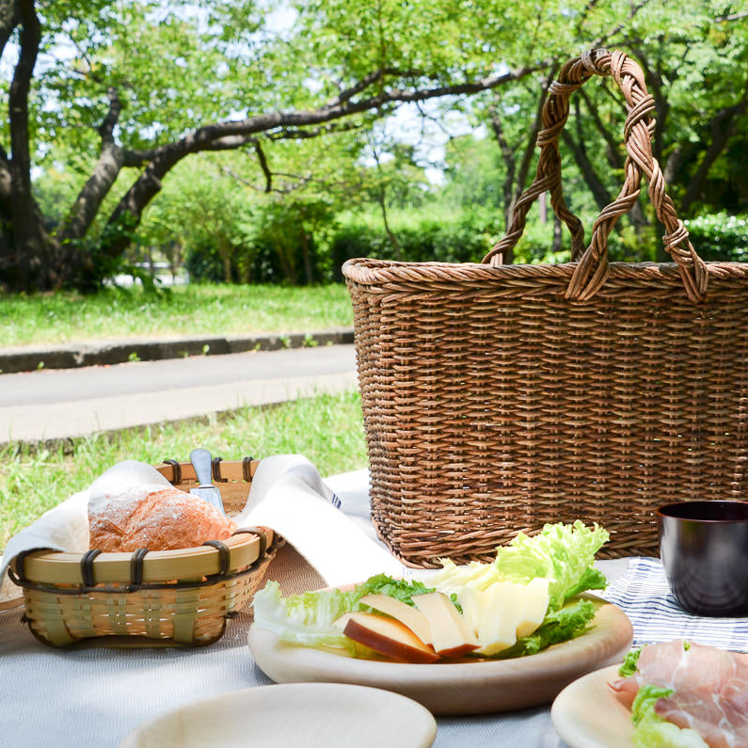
Length of the wooden round plate near (462, 674) (longest side)?
Approximately 21.4 cm
Which object has the greater depth, the white cloth napkin or the wooden round plate near (462, 674)?
The white cloth napkin
